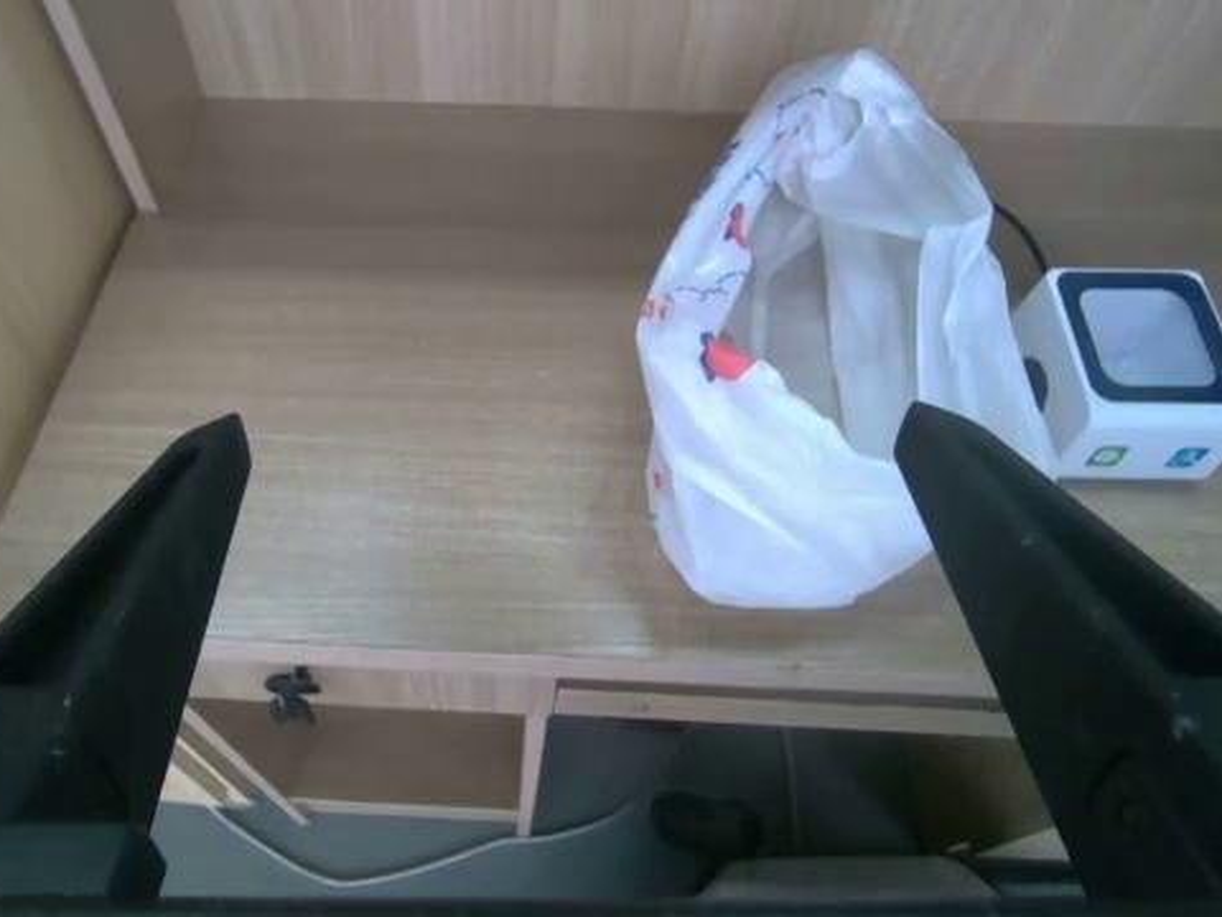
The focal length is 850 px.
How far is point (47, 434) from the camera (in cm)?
50.7
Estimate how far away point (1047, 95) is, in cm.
66.8
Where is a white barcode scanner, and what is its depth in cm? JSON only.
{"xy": [1151, 370], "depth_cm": 46.9}
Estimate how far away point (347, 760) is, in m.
0.983
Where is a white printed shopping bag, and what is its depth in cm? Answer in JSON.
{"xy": [826, 383], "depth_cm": 53.0}
